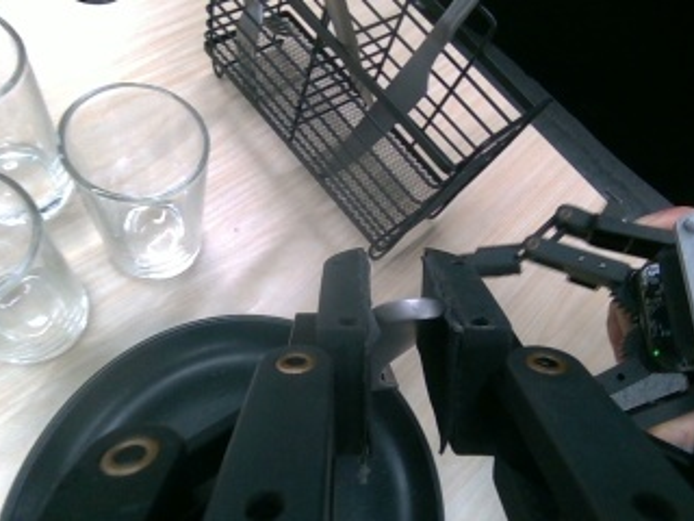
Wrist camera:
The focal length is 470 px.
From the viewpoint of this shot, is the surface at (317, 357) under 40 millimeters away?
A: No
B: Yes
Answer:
A
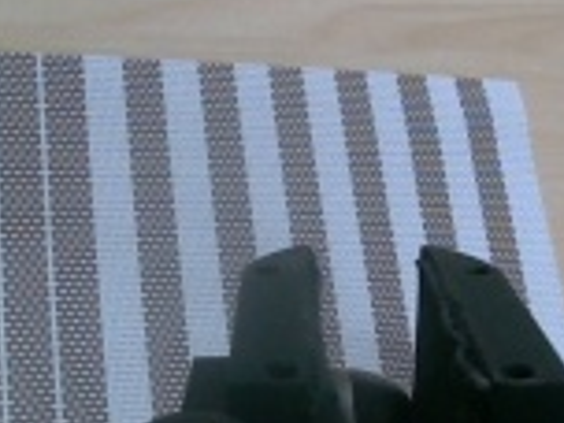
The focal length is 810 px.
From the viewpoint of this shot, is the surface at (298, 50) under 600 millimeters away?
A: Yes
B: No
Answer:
A
